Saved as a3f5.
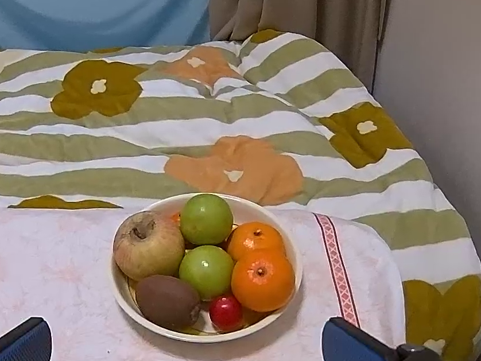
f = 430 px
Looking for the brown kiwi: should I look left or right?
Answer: left
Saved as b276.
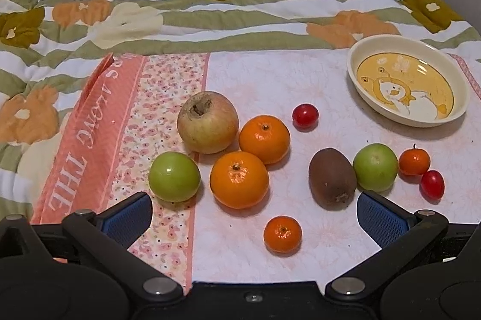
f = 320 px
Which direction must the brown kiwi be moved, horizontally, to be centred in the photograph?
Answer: left
